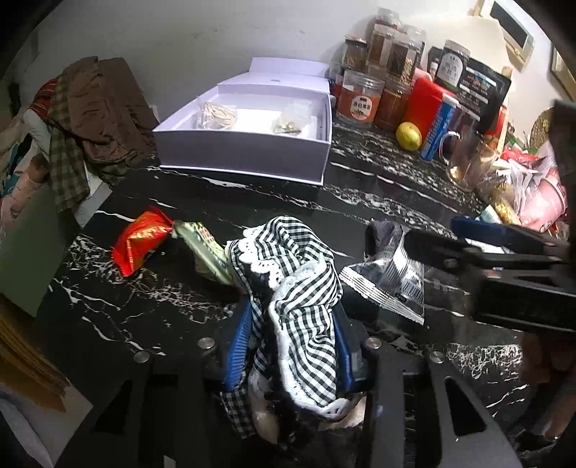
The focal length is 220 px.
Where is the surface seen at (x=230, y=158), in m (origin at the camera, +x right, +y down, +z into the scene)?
(-0.069, -0.103, 0.245)

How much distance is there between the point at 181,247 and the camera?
192mm

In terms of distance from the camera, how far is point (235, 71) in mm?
531

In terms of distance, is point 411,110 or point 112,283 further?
point 411,110

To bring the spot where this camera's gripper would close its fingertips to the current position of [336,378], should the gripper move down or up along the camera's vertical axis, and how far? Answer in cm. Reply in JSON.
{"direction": "down", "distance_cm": 1.7}

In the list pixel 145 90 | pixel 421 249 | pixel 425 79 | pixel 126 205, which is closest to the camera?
pixel 421 249

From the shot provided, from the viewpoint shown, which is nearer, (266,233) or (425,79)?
(266,233)

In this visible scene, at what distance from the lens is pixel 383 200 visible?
0.260 metres

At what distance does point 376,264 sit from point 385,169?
0.234m

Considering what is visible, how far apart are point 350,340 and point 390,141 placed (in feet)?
1.410

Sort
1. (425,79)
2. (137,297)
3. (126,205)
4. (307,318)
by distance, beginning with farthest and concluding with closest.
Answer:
(425,79) → (126,205) → (137,297) → (307,318)

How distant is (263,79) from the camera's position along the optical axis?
0.376 meters

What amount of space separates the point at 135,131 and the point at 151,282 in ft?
2.515

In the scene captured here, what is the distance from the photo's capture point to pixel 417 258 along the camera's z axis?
0.398 ft

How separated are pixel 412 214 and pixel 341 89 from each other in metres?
0.308

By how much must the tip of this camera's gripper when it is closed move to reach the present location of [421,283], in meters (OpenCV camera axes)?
(0.094, -0.007, 0.002)

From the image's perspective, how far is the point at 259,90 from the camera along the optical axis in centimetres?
35.2

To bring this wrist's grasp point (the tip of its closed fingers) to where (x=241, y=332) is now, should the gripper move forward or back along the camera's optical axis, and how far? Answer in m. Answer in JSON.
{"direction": "back", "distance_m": 0.046}

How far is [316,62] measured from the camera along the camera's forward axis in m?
0.464

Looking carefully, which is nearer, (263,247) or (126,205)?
(263,247)

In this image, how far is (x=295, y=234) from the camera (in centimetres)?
12.6

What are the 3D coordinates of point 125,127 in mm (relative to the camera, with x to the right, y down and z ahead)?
(-581, -416, 550)

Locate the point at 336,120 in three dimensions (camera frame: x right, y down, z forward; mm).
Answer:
(102, -255, 401)

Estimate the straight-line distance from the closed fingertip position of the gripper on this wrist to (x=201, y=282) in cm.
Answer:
8.5

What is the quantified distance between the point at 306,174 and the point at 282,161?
3.4cm

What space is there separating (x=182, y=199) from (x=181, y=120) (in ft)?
0.480

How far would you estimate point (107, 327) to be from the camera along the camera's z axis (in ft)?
0.442
